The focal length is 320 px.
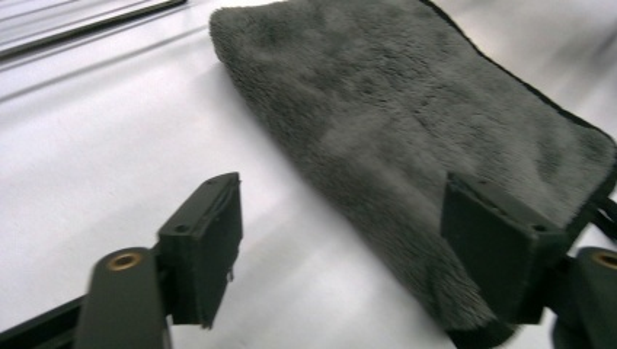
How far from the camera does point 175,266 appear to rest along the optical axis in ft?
0.216

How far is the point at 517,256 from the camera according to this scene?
2.75 inches

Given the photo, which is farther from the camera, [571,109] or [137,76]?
[571,109]

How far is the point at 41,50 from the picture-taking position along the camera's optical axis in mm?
173

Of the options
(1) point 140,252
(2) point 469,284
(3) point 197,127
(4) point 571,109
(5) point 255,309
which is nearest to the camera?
(1) point 140,252

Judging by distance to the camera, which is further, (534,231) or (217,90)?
(217,90)

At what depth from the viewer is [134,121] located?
0.162 meters

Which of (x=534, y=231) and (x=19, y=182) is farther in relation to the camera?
(x=19, y=182)

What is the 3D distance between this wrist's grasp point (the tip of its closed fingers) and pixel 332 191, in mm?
37

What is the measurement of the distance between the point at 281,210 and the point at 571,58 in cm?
26.8

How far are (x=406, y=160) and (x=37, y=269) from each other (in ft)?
0.539

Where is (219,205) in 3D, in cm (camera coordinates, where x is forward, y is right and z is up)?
(8.0, -2.3, -0.8)

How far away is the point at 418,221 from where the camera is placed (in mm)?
136

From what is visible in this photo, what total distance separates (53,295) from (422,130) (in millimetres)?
178

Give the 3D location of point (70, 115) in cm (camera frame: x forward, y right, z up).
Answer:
(15.8, -12.0, 3.0)

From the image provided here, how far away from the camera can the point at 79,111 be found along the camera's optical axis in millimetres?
160

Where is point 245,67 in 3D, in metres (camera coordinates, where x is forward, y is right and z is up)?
(0.164, -0.033, 0.056)

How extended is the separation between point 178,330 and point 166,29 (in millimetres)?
173

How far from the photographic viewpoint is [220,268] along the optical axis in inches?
3.12

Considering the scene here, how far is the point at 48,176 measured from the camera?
14.2 cm

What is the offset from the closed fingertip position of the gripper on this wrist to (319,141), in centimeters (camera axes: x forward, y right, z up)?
(3.8, -0.5, 2.3)

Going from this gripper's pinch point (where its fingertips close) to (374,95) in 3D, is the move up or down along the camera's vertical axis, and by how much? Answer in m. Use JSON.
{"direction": "up", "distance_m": 0.050}

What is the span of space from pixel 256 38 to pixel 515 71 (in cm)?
19.3

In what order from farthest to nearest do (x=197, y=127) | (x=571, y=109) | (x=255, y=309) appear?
(x=571, y=109) → (x=197, y=127) → (x=255, y=309)

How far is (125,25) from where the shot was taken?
192mm

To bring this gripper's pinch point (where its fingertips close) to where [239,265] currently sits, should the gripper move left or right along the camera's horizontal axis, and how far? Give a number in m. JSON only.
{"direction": "left", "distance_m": 0.040}
